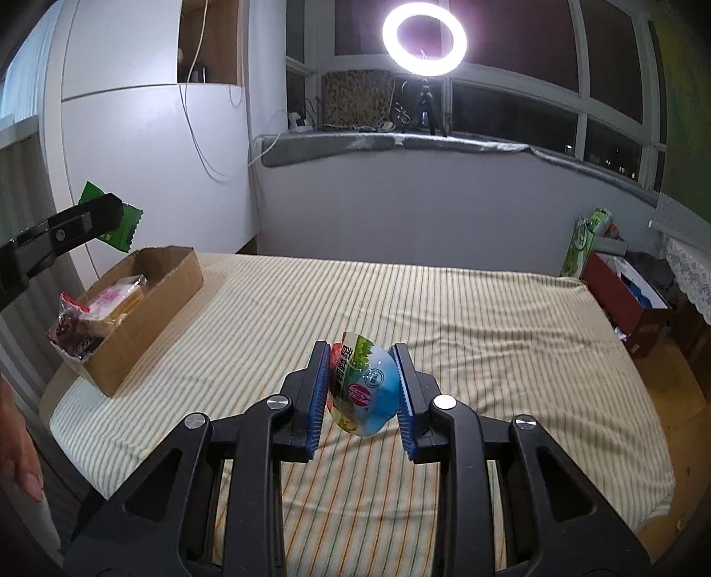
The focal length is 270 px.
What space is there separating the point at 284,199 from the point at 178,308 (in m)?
0.596

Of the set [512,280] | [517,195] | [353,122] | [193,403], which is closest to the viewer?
[193,403]

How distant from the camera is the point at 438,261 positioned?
0.869 m

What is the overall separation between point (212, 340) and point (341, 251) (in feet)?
2.145

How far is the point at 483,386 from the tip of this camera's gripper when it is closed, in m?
0.173

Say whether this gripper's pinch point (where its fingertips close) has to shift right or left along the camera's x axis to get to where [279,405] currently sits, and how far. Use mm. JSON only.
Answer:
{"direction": "left", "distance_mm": 24}

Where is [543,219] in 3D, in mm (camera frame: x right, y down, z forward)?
(601, -198, 717)

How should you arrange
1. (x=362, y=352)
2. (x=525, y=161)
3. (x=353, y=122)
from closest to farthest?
(x=362, y=352) → (x=525, y=161) → (x=353, y=122)

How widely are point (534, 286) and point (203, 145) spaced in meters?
0.782

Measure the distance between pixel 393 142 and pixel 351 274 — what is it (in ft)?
1.590

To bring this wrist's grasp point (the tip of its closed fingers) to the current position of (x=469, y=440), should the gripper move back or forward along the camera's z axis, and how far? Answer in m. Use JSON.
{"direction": "back", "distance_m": 0.072}

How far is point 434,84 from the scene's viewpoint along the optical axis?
1.134 m

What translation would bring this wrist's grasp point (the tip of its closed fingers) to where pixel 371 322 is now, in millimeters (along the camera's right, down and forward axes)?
(16, 14, 194)

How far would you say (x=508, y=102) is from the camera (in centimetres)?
109.8

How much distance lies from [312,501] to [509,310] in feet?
1.053

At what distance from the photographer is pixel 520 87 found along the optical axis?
40.41 inches

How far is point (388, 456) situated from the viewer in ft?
0.594

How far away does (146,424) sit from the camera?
182 mm

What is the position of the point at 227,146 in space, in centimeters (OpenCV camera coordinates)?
(-37.1, -38.3, 65.4)

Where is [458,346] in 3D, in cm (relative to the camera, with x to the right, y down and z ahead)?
(11.2, 7.3, 28.2)

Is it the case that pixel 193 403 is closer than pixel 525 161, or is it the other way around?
pixel 193 403

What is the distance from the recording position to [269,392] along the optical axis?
0.235m

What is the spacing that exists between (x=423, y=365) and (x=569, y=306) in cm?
25.6

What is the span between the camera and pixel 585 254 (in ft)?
2.132

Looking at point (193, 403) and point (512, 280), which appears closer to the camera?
point (193, 403)

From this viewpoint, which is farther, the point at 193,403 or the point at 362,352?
the point at 193,403

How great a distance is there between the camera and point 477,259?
83.8 cm
